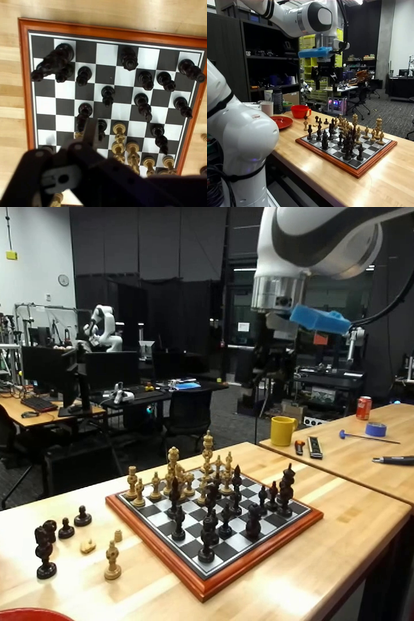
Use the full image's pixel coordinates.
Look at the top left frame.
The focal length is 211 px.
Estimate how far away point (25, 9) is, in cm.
38.2
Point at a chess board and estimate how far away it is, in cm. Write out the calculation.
Location: (121, 110)
Edge pixels: (24, 91), (198, 110)
Apparent size = sqrt((198 - 24)^2 + (110 - 91)^2) = 175 px
True size: about 36.8 cm
Depth = focal length * true size / apparent size = 211 * 36.8 / 175 = 44.4 cm
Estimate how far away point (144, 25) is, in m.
0.40
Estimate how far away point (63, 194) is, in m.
0.56
